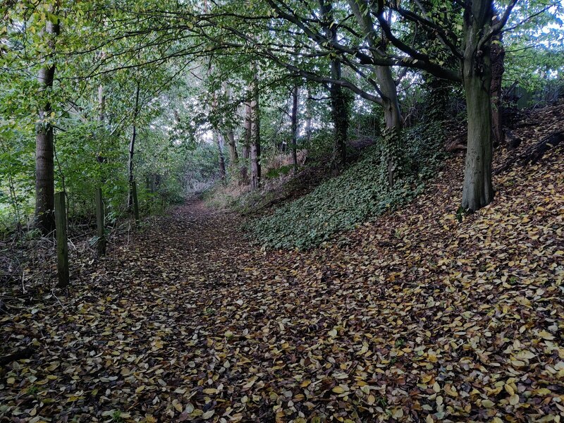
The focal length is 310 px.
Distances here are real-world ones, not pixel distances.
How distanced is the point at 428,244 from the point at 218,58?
856cm

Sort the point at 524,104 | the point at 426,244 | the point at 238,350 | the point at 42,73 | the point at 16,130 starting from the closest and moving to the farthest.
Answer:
the point at 238,350, the point at 426,244, the point at 42,73, the point at 16,130, the point at 524,104

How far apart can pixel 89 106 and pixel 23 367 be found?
41.5ft

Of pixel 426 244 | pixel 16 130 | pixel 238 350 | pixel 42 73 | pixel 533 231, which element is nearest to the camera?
pixel 238 350

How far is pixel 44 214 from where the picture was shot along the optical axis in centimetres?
764

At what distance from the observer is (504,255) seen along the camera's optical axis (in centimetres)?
468

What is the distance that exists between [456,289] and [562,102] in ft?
30.1

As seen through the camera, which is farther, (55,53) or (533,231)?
(55,53)

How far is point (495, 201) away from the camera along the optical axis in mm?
6168

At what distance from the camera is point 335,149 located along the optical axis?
12984 mm

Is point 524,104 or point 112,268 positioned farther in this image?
point 524,104

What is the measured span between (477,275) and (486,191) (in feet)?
8.19

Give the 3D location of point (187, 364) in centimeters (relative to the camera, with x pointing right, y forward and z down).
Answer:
(-114, 377, 184)

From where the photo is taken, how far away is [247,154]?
2042cm

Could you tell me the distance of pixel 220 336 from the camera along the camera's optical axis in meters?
4.44

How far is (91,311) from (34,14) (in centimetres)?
425

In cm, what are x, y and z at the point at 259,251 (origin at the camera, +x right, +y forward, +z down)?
(-62, 877, 111)

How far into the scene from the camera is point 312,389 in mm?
3254

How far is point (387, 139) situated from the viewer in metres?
9.19

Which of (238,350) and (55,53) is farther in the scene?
(55,53)

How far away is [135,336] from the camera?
4289 mm

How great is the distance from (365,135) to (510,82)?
613cm

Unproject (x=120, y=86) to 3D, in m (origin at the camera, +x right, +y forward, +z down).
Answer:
(-4.72, 9.16, -3.65)
